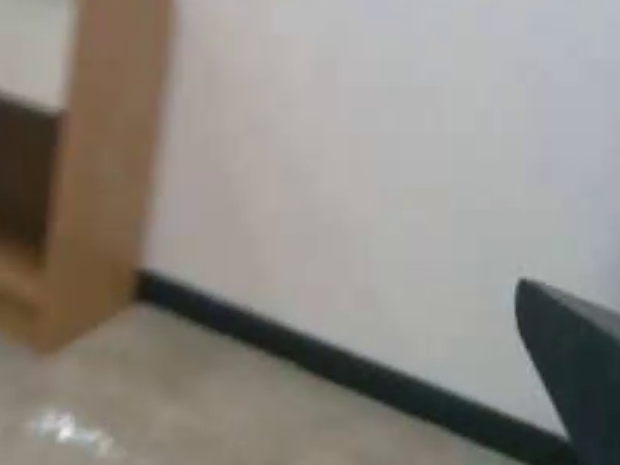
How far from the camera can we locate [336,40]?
129.0 cm

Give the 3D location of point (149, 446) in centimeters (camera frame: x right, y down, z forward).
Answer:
(-20.8, 20.8, 98.2)

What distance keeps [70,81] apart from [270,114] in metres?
0.388

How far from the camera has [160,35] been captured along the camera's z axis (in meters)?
1.287

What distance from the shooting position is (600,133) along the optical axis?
122.0 centimetres

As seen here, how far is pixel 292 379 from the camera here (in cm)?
130.9

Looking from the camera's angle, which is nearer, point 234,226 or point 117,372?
point 117,372

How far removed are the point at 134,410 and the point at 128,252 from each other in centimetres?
33.2

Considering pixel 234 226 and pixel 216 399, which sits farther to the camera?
pixel 234 226

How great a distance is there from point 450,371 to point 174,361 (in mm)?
438

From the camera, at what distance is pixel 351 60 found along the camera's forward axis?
1289 mm

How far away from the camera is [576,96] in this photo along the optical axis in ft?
4.008

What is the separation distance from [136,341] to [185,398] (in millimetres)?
158

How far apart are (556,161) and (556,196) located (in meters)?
0.039

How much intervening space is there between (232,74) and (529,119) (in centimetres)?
46.6

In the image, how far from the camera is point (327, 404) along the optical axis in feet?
4.148

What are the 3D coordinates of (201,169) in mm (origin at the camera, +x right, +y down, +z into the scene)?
(-195, -83, 1364)

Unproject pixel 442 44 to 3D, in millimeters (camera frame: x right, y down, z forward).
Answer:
(193, -215, 1256)

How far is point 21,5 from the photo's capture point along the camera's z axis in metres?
1.038

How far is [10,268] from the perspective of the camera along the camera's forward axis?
1.152 metres
